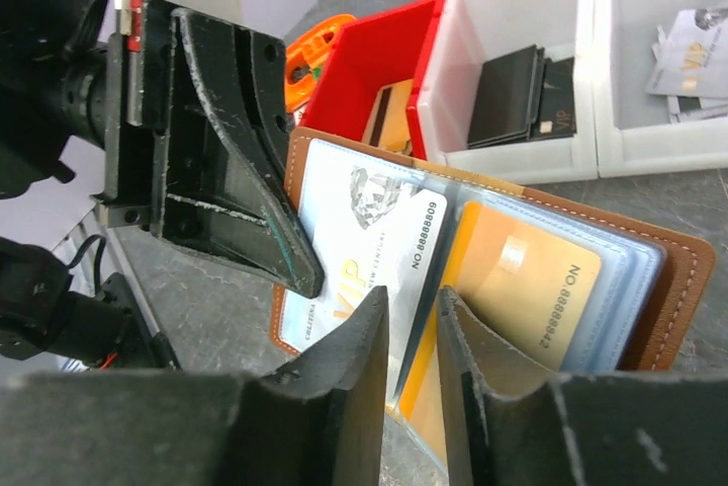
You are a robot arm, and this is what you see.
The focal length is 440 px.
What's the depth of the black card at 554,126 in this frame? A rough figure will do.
Approximately 346 mm
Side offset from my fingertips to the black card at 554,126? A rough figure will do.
110 mm right
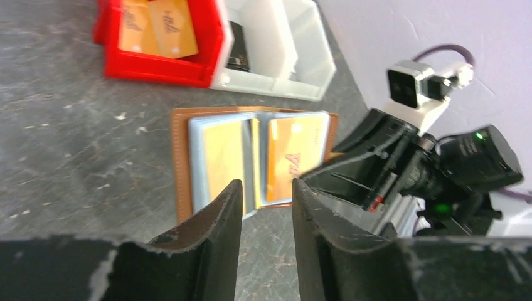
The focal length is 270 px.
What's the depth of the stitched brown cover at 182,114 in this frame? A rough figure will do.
Approximately 186 mm
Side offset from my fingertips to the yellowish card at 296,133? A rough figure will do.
26 mm right
